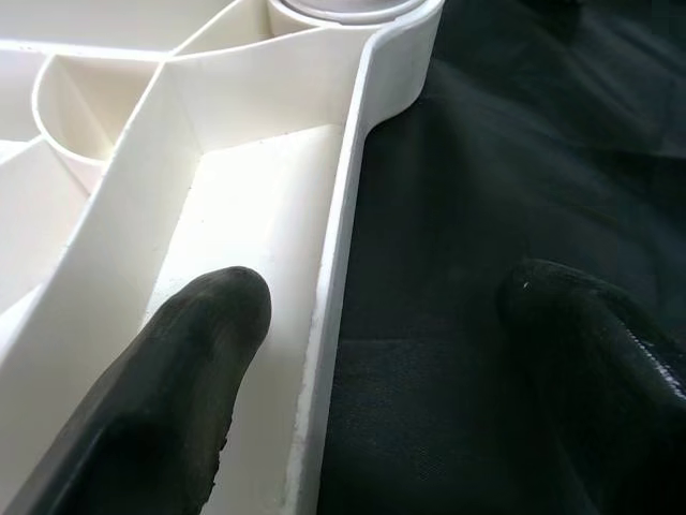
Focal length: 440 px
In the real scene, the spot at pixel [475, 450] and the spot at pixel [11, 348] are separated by 3.6in, point to point.
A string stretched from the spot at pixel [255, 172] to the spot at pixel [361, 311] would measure 2.6in.
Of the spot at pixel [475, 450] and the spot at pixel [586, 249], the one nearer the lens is the spot at pixel [475, 450].
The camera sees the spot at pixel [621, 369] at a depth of 2.4in.
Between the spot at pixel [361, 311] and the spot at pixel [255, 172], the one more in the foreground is the spot at pixel [361, 311].
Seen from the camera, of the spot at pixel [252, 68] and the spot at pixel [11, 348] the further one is the spot at pixel [252, 68].
